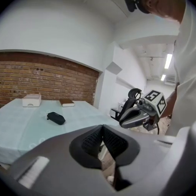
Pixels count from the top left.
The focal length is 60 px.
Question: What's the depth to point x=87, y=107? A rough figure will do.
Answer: 79 centimeters.

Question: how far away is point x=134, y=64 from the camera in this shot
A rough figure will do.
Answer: 199 centimeters or so.

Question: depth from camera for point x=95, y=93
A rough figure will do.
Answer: Its depth is about 126 centimeters.

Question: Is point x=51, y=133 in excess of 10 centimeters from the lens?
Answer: yes

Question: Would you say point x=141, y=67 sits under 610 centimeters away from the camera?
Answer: yes

